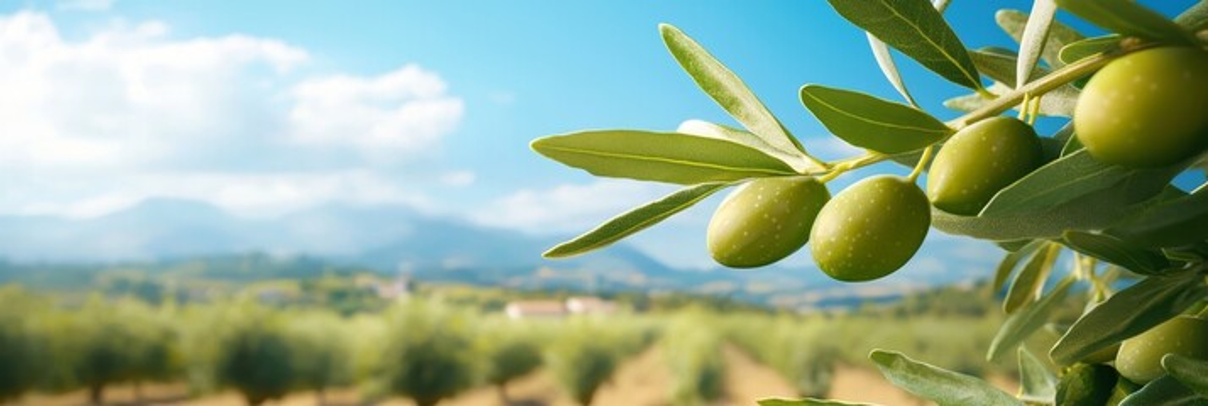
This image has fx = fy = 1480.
Of the two, the narrow green leaf seen at (660, 158) and the spot at (1176, 58), the one nearest the camera is the spot at (1176, 58).
The vector from the narrow green leaf seen at (660, 158) to the olive stem seen at (990, 109) has a length of 2.3 inches.
Seen from the camera, the olive stem seen at (990, 109) lies at a depth of 9.9 inches.
The z-distance from the camera to the green olive with speckles seen at (870, 229) is 10.2 inches.
